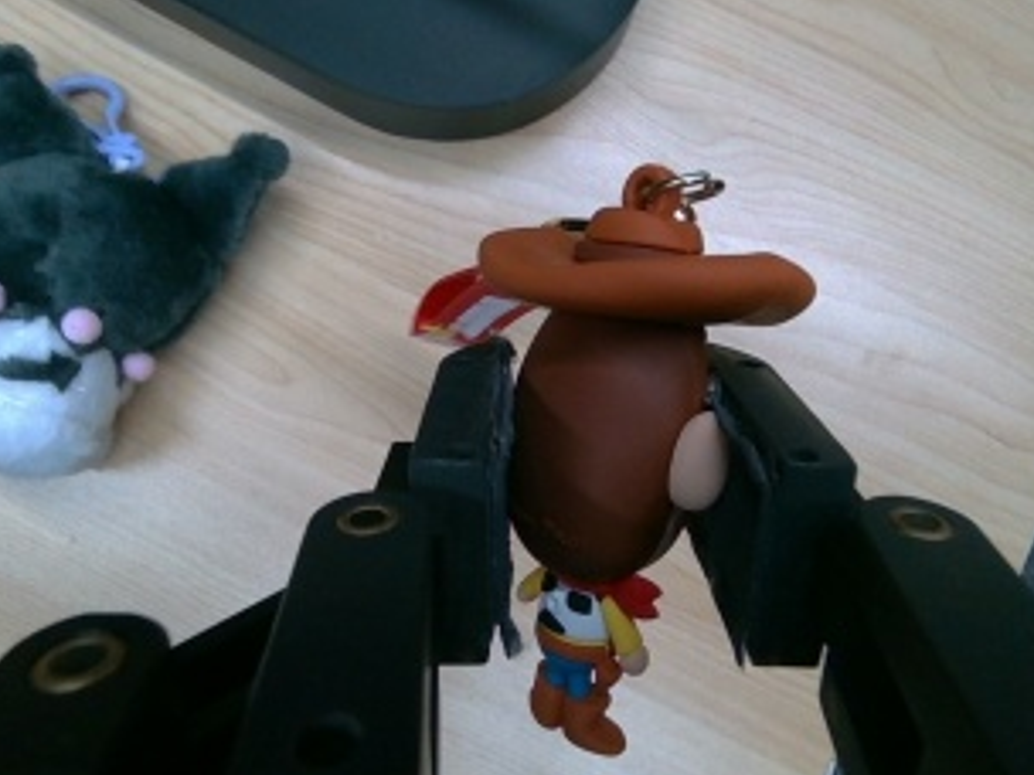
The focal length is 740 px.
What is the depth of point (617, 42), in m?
0.265
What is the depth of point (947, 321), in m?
0.283
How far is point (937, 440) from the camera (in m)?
0.280
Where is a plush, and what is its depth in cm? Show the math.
Pixel: (100, 246)
Edge pixels: (1, 467), (112, 161)
Span in the image = sqrt((112 - 1)^2 + (467 - 161)^2) = 326 px
Physical span: about 9.8 cm
Depth = focal length * physical span / span in the image = 740 * 9.8 / 326 = 22.2 cm
